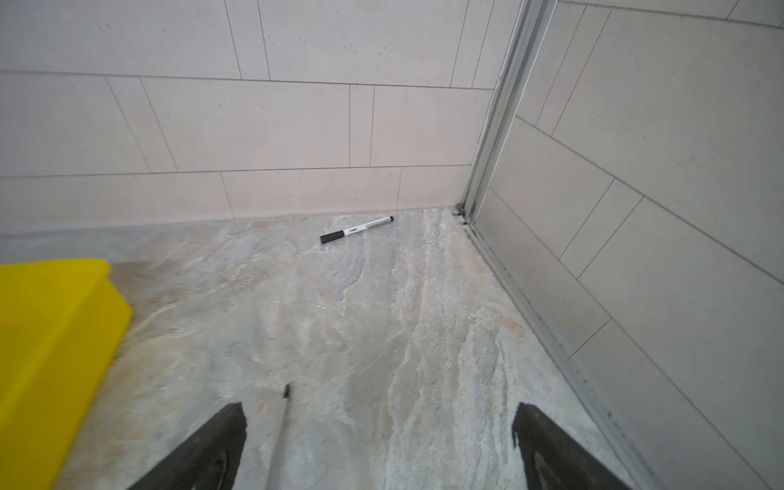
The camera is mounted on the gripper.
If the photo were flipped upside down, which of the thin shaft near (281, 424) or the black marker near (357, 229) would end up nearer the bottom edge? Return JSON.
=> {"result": "the black marker"}
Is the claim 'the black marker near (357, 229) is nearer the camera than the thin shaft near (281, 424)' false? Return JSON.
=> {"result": "yes"}
